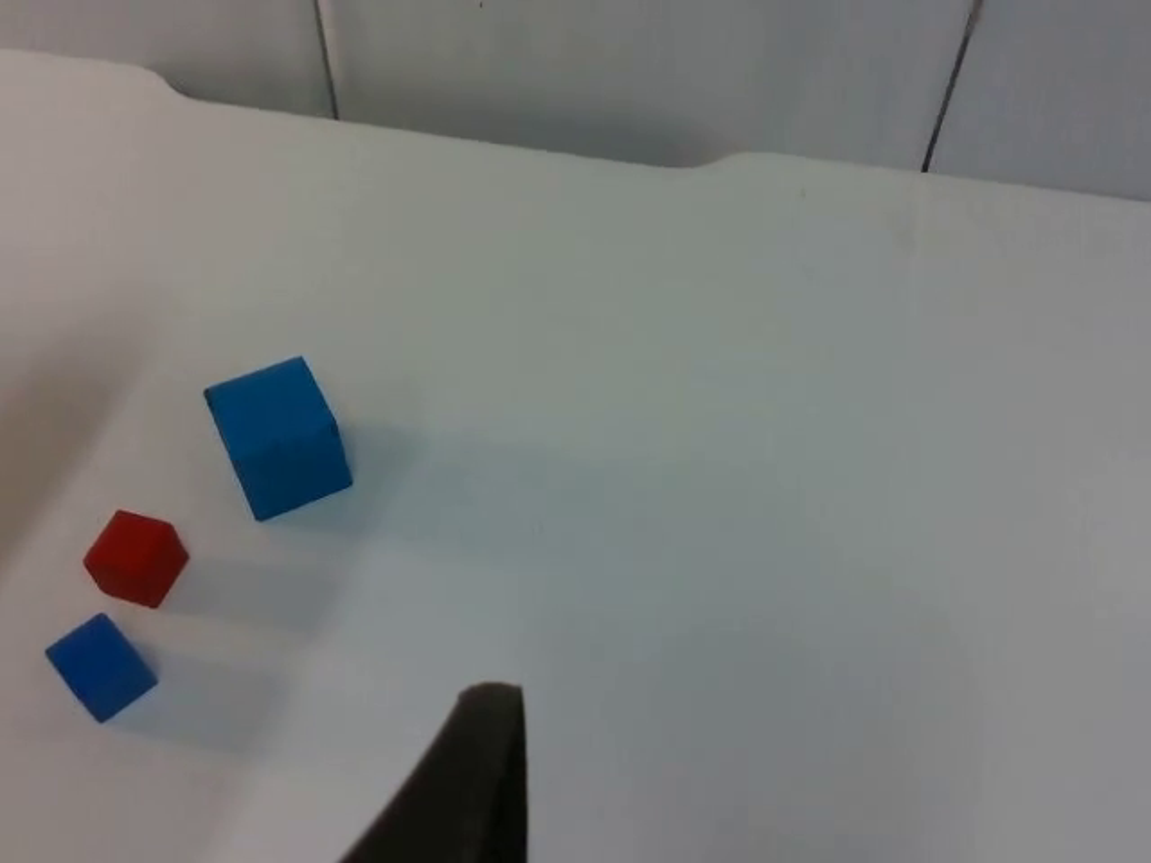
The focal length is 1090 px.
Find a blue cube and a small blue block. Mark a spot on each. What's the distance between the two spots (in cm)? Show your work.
Blue cube: pixel (279, 437), depth ≈ 50.4 cm
Small blue block: pixel (99, 667), depth ≈ 45.8 cm
Gap across the image ≈ 11.4 cm
Depth gap = 50.4 - 45.8 = 4.6 cm
Total distance = √(gap across the image² + depth gap²) = √(11.4² + 4.6²) = 12.3 cm
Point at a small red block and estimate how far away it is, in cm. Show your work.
Pixel: (137, 556)
Edge pixels: (112, 596), (161, 520)
Span in pixels = √((161 - 112)² + (596 - 520)²) = 90 px
Real span ≈ 4.1 cm
Depth = focal length · real span / span in pixels = 1090 · 4.1 / 90 = 49.7 cm
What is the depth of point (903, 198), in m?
0.699
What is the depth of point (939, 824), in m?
0.452
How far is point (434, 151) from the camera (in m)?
0.715
